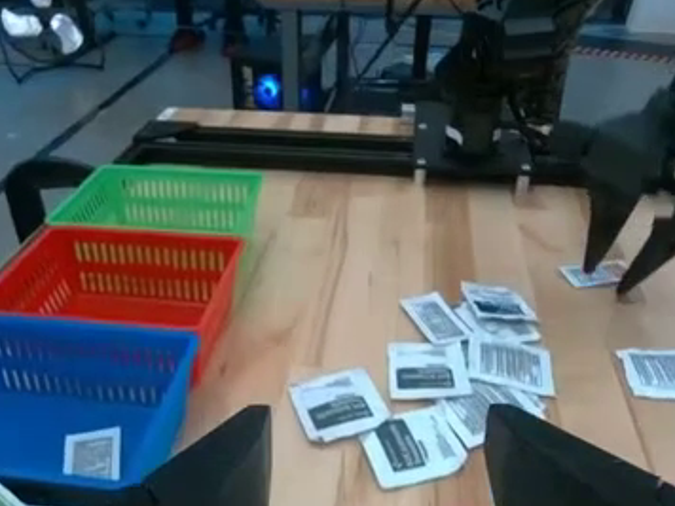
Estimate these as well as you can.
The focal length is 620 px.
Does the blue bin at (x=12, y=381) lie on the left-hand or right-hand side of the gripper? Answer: Hmm, left.
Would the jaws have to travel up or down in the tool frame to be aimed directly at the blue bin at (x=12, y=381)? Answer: You'd move down.
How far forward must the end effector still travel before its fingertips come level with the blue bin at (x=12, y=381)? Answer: 0.256 m forward.
